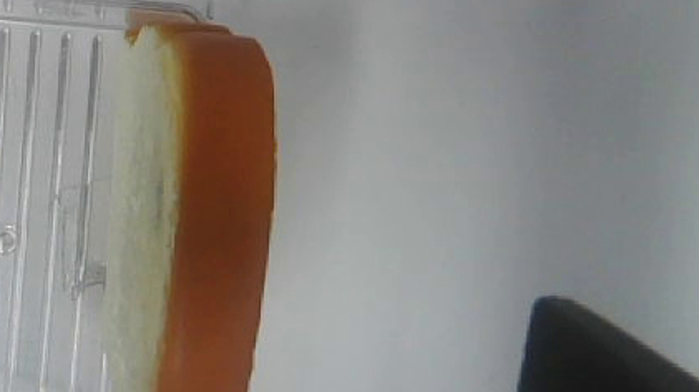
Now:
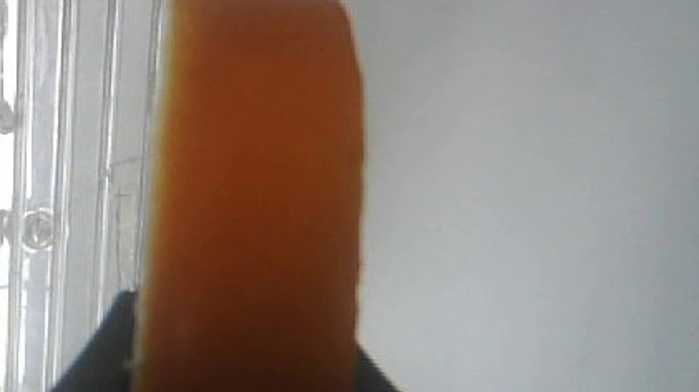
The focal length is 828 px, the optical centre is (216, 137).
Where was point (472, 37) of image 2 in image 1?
[308, 97]
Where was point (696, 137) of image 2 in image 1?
[460, 164]
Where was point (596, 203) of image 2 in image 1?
[399, 212]
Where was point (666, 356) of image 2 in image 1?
[457, 324]
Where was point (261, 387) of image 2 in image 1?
moved
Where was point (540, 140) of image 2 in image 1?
[358, 167]
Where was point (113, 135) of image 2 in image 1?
[61, 168]
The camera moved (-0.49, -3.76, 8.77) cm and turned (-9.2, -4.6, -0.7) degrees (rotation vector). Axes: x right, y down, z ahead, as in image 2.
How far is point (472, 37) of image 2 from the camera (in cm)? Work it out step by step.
In image 1: (308, 97)
Lens distortion: small
Without the rotation = (308, 97) rotated by (9.2, 4.6, 0.7) degrees = (380, -38)
Parallax in x = 380 - 472 = -92 px
Pixels from centre = 380 - 216 = 164 px
Depth = (focal length * move right - pixels from centre * move ahead) / parallax = (828 * (-0.49) - 164 * 8.77) / (-92) = (-405.72 - 1438.28) / (-92) = -1844 / (-92) = 20.0 cm
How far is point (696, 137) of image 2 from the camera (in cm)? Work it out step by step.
In image 1: (460, 164)
Lens distortion: small
Without the rotation = (460, 164) rotated by (9.2, 4.6, 0.7) degrees = (537, 33)
Parallax in x = 537 - 696 = -159 px
Pixels from centre = 537 - 216 = 321 px
Depth = (focal length * move right - pixels from centre * move ahead) / parallax = (828 * (-0.49) - 321 * 8.77) / (-159) = (-405.72 - 2815.17) / (-159) = -3220.89 / (-159) = 20.3 cm
